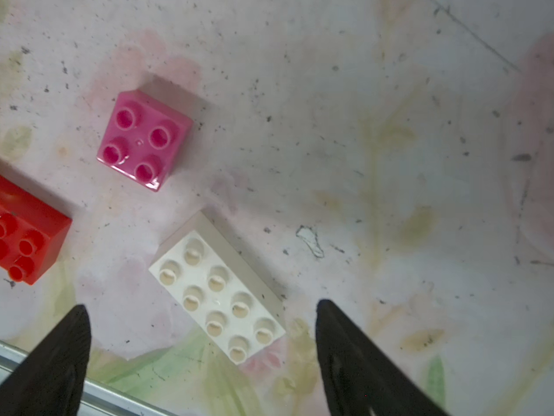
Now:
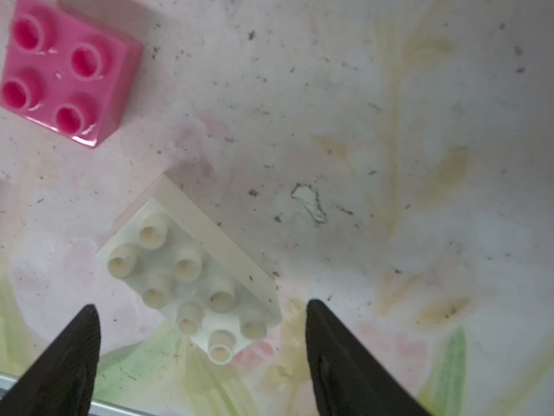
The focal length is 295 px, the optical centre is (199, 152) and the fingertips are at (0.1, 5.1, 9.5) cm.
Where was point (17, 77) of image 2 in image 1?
[114, 144]
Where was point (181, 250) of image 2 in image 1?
[212, 269]
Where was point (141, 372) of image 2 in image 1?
[169, 374]
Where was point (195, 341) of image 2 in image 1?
[217, 344]
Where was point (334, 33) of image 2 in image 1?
[328, 120]
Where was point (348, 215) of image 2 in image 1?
[341, 253]
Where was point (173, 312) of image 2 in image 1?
[203, 318]
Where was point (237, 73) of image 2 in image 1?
[258, 143]
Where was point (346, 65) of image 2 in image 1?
[336, 143]
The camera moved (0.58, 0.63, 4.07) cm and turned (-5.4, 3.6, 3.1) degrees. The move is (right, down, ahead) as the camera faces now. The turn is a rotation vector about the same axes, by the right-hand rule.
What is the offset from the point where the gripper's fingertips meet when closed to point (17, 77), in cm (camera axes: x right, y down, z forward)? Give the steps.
Same point in image 1: (114, 144)
Lens distortion: small
Without the rotation = (114, 144) rotated by (5.4, -3.6, -3.1) degrees = (92, 121)
Disparity in x = 92 − 17 = 75 px
Pixels from centre = 92 − 199 = -107 px
Depth = (focal length × move right − pixels from centre × move ahead) / disparity = (295 × 0.58 − (-107) × 4.07) / 75 = (171.1 − (-435.49)) / 75 = 606.59 / 75 = 8.1 cm
Right of the camera ≈ -5.0 cm
Down from the camera ≈ -1.9 cm
From the fingertips = (right, down, depth) − fingertips = (-5.0, -1.9, 8.1) − (0.1, 5.1, 9.5) = (-5.1, -7.0, -1.4) cm
Would closing now pinch that exact spot? no
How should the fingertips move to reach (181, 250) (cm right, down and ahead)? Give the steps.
Same point in image 1: (212, 269)
Lens distortion: small
Without the rotation = (212, 269) rotated by (5.4, -3.6, -3.1) degrees = (199, 237)
Disparity in x = 199 − 181 = 18 px
Pixels from centre = 199 − 199 = 0 px
Depth = (focal length × move right − pixels from centre × move ahead) / disparity = (295 × 0.58 − 0 × 4.07) / 18 = (171.1 − 0) / 18 = 171.1 / 18 = 9.5 cm
Right of the camera ≈ -0.6 cm
Down from the camera ≈ 2.9 cm
From the fingertips = (right, down, depth) − fingertips = (-0.6, 2.9, 9.5) − (0.1, 5.1, 9.5) = (-0.7, -2.2, 0.0) cm
Would closing now pinch that exact spot? no
